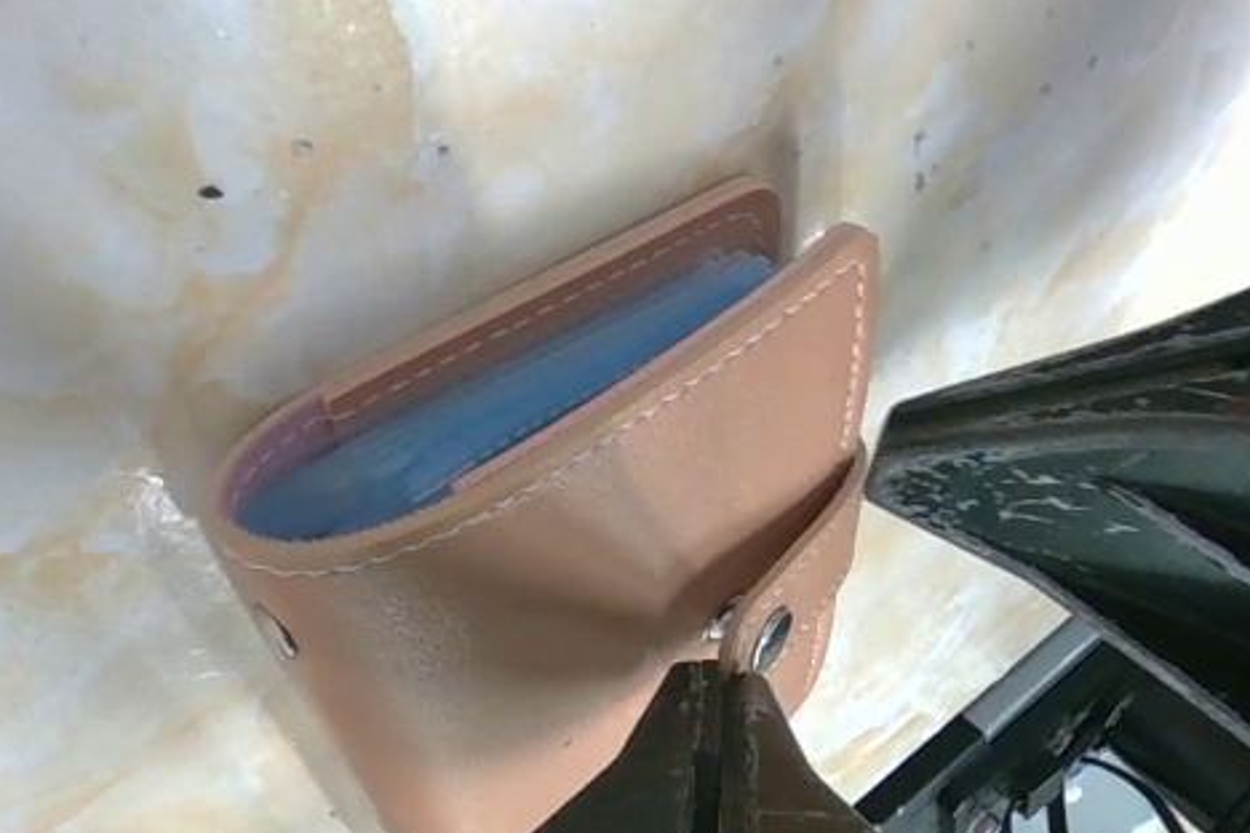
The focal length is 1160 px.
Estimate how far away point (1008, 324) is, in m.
0.20
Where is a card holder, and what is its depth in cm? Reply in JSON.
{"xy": [482, 607], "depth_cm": 11.6}
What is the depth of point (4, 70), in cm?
7.9
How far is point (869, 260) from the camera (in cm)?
13.2
